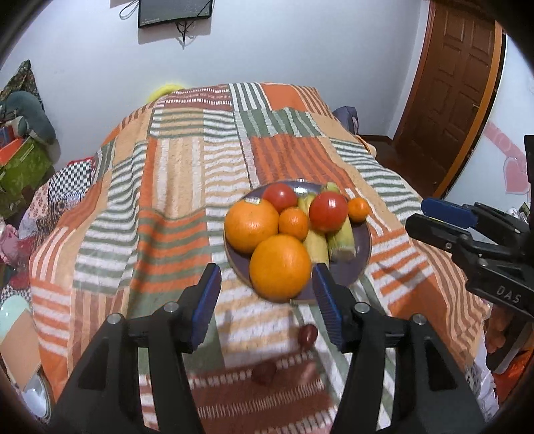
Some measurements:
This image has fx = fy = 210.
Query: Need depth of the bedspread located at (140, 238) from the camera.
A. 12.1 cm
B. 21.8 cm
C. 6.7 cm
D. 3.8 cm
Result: B. 21.8 cm
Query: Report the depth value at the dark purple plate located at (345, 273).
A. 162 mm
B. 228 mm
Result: B. 228 mm
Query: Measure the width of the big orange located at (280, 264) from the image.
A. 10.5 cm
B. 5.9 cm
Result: B. 5.9 cm
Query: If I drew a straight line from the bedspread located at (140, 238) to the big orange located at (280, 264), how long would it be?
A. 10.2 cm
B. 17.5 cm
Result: B. 17.5 cm
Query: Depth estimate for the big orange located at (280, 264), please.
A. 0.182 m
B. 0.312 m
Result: A. 0.182 m
